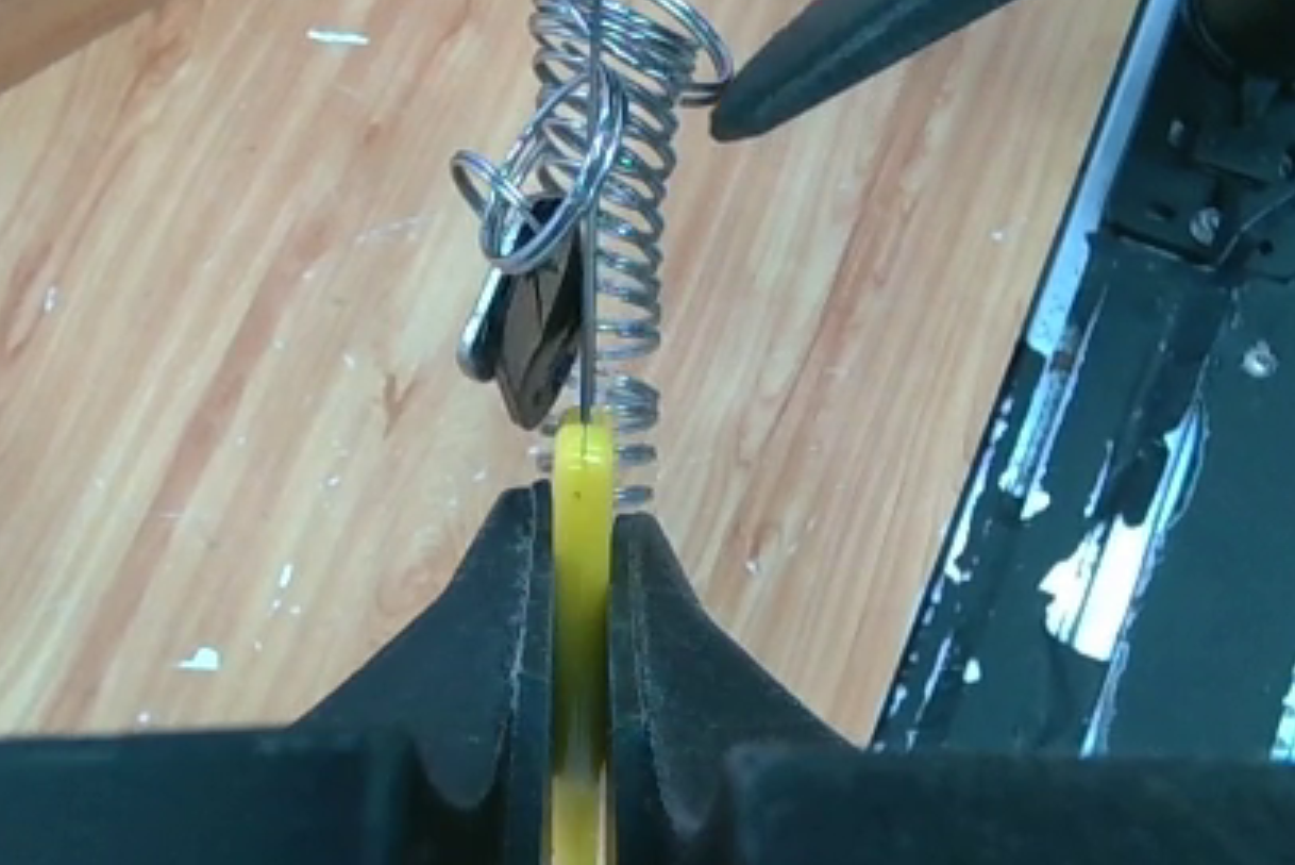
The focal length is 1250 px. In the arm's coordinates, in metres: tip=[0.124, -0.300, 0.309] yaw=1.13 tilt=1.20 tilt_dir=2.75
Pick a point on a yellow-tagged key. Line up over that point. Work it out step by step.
Yellow-tagged key: at (585, 451)
Going straight down, the gripper lands at: (581, 530)
Gap right in the image ~ 0.004 m
Gap up in the image ~ 0.001 m
Image right, in the arm's axes = (cos(yaw), sin(yaw)) = (cos(1.13), sin(1.13)) = (0.427, 0.904)
Image up, in the arm's axes = (-sin(yaw), cos(yaw)) = (-0.904, 0.427)
Move = gap right * image right + gap up * image up = 0.004 * (0.427, 0.904) + 0.001 * (-0.904, 0.427) = (0.001, 0.004) m
Goal = tip + move = (0.124, -0.300) + (0.001, 0.004) = (0.125, -0.296) m
Length of the move = sqrt(0.001**2 + 0.004**2) = 0.004 m
Lined up before the move (within 0.02 m)? 0.004 < 0.02, so yes
